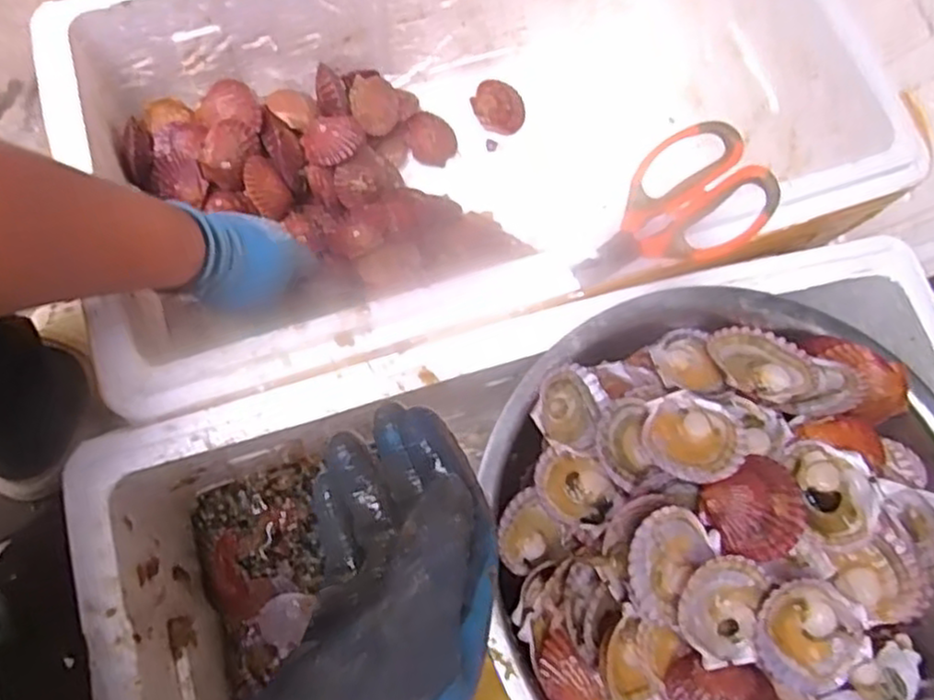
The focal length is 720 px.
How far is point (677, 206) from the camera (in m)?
0.482
